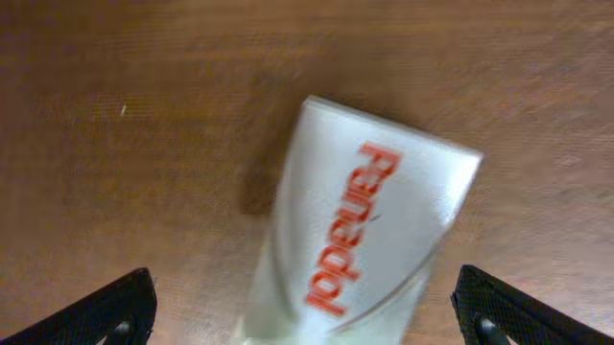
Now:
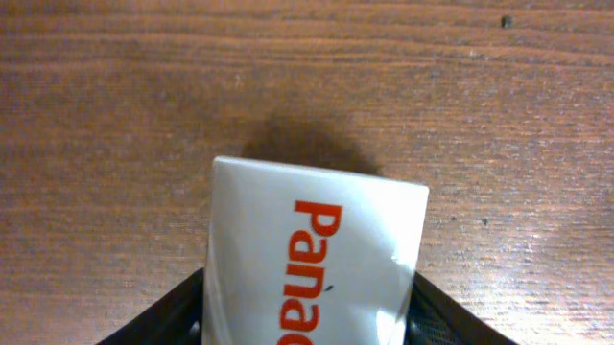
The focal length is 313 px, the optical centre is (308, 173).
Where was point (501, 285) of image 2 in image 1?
out of view
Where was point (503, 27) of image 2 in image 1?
out of view
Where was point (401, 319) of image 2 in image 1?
moved
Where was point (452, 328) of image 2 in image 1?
on the gripper
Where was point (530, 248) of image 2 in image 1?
out of view
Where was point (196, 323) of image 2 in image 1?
on the gripper
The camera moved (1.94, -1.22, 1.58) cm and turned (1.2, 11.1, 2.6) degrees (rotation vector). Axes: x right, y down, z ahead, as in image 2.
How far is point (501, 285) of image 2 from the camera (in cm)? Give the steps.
Same point in image 1: out of view, so can't triangulate
Depth by eye ≈ 10.2 cm
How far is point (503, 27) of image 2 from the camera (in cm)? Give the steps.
Same point in image 1: out of view, so can't triangulate
Depth by eye ≈ 10.1 cm
